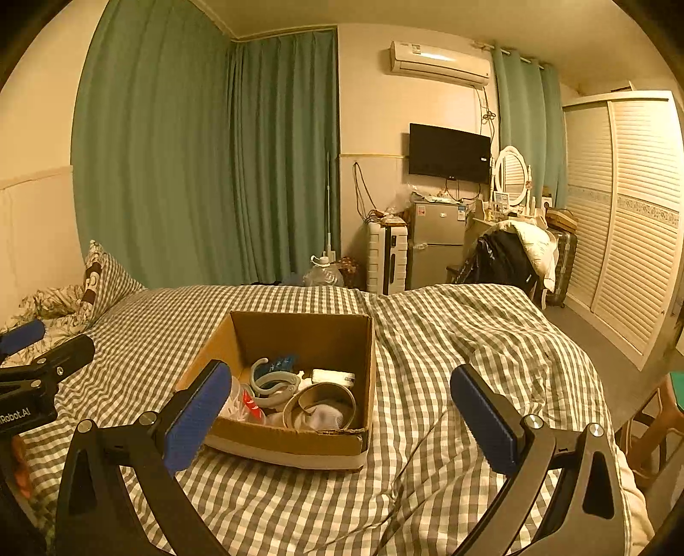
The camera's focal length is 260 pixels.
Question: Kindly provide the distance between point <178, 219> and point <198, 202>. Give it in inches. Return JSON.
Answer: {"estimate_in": 10.0}

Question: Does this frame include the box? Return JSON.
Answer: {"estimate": true}

